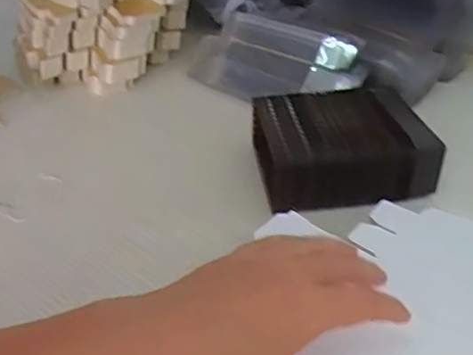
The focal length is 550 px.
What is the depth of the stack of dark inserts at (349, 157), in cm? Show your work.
Endpoints: (257, 162), (445, 145)
Physical size ~ 16.2 cm
Size in the image = sqrt((445 - 257)**2 + (162 - 145)**2) = 189 px
Depth = focal length * physical size / size in the image = 550 * 16.2 / 189 = 47.1 cm
